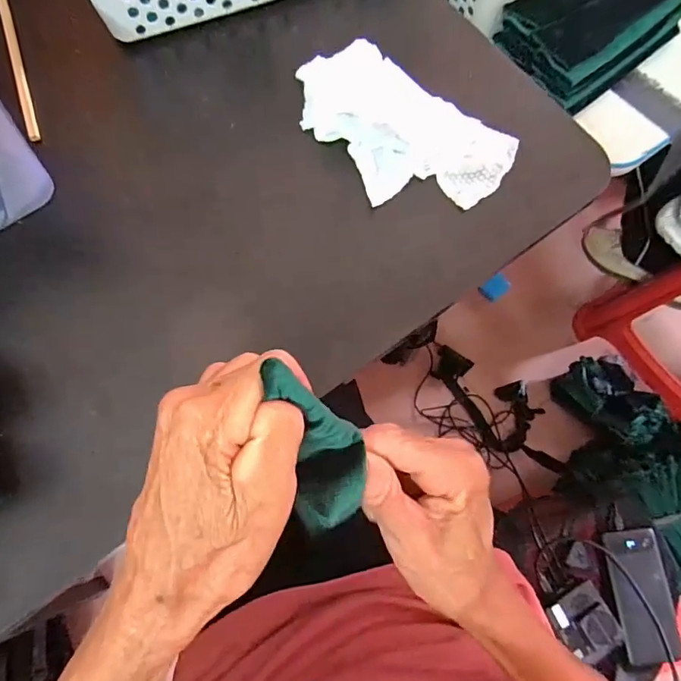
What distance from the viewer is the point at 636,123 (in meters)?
0.480

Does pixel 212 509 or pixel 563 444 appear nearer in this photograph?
pixel 212 509

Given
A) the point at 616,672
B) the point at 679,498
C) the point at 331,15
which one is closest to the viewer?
the point at 331,15

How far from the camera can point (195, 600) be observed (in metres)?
0.179

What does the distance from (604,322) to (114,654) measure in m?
1.077

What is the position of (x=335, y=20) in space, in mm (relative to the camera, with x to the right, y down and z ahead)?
(-4, -270, 407)

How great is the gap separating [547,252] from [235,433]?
1.121m

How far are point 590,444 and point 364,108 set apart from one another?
888 millimetres

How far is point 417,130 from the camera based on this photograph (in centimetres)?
33.9

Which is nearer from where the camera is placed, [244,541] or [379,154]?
[244,541]

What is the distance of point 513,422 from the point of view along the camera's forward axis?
1.025 meters

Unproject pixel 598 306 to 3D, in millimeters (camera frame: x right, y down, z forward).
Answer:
(561, -73, 1048)

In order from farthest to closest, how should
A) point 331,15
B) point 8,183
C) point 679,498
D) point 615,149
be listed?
point 679,498
point 615,149
point 331,15
point 8,183

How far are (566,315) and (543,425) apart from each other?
10.81 inches

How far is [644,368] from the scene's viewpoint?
974 millimetres

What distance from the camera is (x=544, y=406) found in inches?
42.11

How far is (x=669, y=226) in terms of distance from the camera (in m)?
0.690

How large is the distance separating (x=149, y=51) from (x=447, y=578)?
1.389ft

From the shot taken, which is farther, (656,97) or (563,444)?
(563,444)

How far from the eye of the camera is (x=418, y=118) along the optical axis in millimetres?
341

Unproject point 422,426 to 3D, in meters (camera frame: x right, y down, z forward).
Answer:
(0.176, 0.186, 1.044)

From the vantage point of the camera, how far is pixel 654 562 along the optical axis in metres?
0.622
